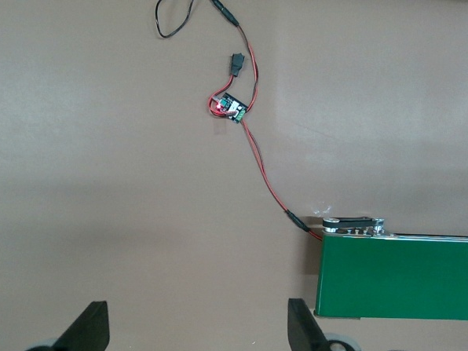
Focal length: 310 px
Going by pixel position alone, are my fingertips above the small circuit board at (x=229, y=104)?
No.
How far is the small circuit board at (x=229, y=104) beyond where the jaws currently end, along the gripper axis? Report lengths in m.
The small circuit board at (x=229, y=104) is 0.392 meters ahead.
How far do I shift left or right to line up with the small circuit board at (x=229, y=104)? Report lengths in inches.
Just about 1.1 inches right.
